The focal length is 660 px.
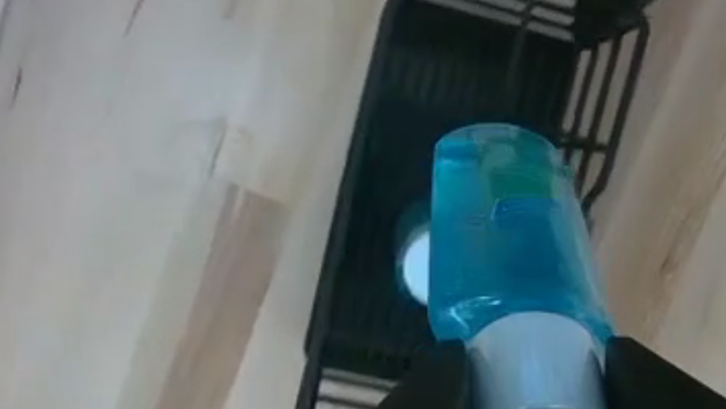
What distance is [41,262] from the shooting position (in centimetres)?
29.8

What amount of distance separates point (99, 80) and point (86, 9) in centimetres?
2.8

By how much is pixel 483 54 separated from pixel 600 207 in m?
0.086

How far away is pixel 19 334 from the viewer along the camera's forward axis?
30.1 cm

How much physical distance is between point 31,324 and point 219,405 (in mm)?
83

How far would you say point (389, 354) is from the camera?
0.296 metres

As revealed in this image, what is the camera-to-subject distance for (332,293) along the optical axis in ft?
0.964

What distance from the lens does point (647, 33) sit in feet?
0.842

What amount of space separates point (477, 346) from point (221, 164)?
0.679 feet

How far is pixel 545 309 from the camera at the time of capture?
0.344 feet

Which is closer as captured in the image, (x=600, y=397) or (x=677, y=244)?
(x=600, y=397)

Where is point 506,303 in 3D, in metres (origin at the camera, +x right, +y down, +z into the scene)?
(0.024, 0.017, 0.108)

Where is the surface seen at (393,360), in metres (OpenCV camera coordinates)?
(0.014, 0.070, 0.296)

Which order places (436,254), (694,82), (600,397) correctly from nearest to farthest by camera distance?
(600,397), (436,254), (694,82)

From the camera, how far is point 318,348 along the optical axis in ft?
0.975

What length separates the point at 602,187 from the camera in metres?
0.287

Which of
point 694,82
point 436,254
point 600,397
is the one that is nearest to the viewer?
point 600,397

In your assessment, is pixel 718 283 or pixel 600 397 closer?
pixel 600 397

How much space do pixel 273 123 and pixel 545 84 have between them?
0.117m

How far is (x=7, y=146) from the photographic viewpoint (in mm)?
293

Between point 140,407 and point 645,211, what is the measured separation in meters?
0.241

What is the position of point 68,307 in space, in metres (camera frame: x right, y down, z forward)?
(-0.121, 0.044, 0.299)

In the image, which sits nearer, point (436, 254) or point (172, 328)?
point (436, 254)
